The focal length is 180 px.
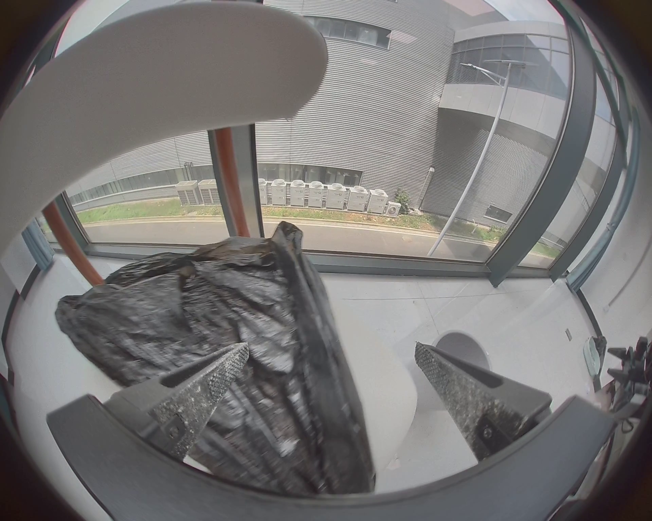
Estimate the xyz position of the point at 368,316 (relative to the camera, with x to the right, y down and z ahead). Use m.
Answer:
(0.175, 0.227, 0.690)

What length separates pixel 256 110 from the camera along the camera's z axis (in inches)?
6.03

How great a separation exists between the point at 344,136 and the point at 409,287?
28.21 inches

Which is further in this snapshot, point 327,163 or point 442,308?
point 442,308

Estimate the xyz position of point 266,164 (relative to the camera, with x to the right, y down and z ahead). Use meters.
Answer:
(-0.204, -0.331, 0.545)

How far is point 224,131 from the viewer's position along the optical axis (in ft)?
0.657

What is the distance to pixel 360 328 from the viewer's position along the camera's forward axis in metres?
0.204

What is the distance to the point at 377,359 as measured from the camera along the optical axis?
174 mm

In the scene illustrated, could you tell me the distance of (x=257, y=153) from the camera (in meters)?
0.515

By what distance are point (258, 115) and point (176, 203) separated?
0.697 m

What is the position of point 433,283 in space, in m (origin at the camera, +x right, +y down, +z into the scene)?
(0.584, 0.125, 0.858)

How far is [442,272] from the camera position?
0.879 m

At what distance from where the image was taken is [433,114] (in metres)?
0.426

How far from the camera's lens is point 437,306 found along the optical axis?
75.6 centimetres

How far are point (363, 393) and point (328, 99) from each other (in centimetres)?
66.6

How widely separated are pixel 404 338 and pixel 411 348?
0.051 m

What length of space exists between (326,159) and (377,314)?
62.4 cm

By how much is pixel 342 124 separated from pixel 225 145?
411 millimetres

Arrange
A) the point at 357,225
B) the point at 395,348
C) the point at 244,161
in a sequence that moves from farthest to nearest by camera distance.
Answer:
the point at 357,225 → the point at 395,348 → the point at 244,161

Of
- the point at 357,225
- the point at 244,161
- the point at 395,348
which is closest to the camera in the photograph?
the point at 244,161

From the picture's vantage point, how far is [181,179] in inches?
20.33

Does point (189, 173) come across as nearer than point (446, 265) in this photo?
Yes
